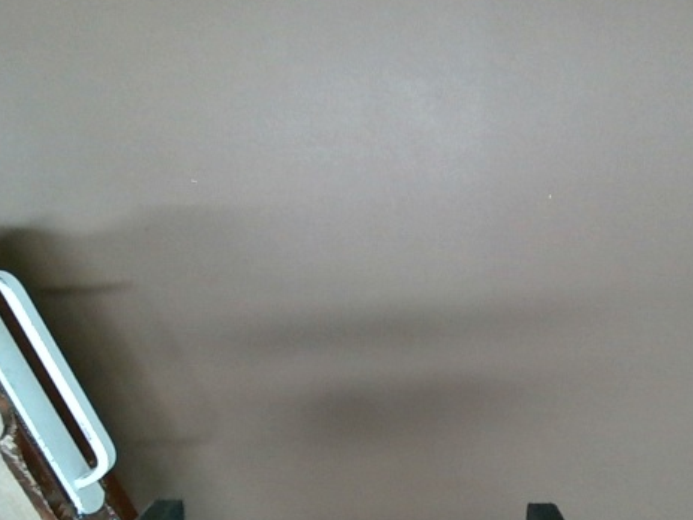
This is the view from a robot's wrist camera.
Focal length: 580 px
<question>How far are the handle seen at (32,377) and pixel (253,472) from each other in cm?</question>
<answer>24.5 cm</answer>
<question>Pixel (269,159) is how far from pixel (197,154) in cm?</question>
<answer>6.7 cm</answer>
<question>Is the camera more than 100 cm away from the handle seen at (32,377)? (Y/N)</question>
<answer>N</answer>
